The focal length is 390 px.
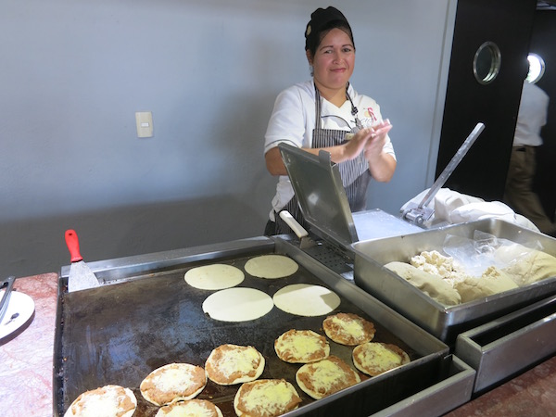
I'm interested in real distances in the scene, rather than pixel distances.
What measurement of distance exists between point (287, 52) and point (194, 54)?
0.61m

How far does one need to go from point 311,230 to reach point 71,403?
100 centimetres

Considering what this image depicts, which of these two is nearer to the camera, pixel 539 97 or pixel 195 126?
pixel 195 126

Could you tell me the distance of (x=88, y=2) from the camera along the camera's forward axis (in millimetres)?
1984

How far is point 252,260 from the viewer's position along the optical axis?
1.52 metres

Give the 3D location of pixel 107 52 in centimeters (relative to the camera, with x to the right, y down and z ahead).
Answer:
(-91, -83, 208)

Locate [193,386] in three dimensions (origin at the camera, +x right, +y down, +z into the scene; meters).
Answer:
(-0.20, 0.43, 0.94)

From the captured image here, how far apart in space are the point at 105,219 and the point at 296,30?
1.68m

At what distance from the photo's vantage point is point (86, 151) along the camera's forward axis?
7.15 ft

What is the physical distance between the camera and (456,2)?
305 centimetres

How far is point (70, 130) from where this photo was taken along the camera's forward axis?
2.11 metres

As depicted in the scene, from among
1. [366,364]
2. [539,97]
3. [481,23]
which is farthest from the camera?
[539,97]

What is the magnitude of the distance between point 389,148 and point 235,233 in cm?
125

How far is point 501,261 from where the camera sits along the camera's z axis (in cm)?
135

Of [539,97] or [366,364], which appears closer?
[366,364]

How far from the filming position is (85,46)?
2.03 m

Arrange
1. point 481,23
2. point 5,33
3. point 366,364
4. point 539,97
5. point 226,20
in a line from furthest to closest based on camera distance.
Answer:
point 539,97 > point 481,23 > point 226,20 > point 5,33 > point 366,364

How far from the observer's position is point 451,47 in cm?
315

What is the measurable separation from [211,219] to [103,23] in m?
1.28

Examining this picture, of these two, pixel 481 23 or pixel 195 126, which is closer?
pixel 195 126

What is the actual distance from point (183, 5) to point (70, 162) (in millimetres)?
1079

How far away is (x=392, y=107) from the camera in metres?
3.03

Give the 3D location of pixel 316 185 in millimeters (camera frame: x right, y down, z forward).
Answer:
(137, -81, 1390)
